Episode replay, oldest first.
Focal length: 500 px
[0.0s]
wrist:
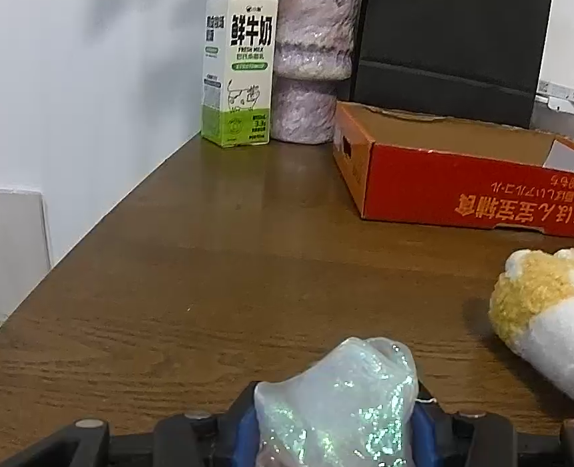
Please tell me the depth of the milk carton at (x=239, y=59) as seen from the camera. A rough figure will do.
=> Around 0.61 m.
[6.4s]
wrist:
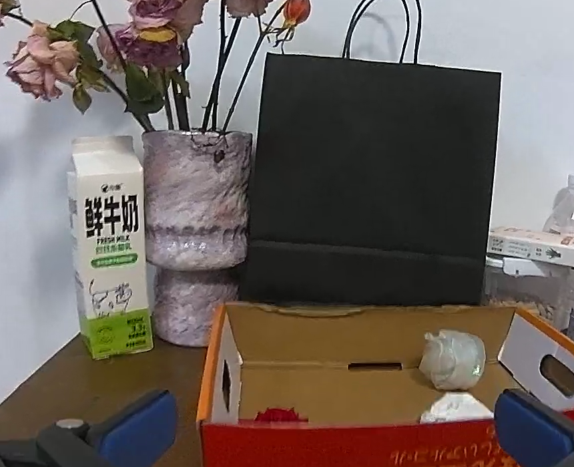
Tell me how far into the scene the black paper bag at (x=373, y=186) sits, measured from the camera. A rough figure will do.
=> Around 0.52 m.
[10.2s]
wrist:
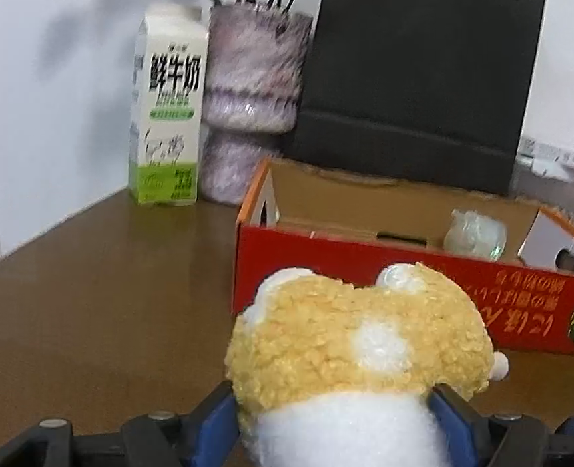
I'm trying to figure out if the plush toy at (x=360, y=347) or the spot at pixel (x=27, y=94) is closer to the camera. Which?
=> The plush toy at (x=360, y=347).
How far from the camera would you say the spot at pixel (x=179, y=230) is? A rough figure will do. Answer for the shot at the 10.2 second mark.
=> Around 0.51 m.
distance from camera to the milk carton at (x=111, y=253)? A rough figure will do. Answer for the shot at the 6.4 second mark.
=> Around 0.50 m.
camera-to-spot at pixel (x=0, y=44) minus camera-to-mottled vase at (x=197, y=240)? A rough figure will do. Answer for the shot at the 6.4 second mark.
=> Around 0.11 m.
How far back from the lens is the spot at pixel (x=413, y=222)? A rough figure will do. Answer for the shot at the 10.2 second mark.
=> Around 0.56 m.
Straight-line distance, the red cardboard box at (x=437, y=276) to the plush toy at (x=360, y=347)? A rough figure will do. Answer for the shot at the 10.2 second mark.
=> Around 0.06 m.
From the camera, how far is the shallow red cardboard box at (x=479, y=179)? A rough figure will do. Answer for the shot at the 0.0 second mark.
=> Around 0.43 m.
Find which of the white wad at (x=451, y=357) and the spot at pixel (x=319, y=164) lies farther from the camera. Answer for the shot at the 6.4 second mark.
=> The spot at pixel (x=319, y=164).
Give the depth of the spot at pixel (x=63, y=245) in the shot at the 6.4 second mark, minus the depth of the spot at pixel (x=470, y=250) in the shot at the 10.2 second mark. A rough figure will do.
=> 0.19 m.
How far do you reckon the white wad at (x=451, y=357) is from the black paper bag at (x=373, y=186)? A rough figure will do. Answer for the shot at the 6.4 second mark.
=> Around 0.19 m.
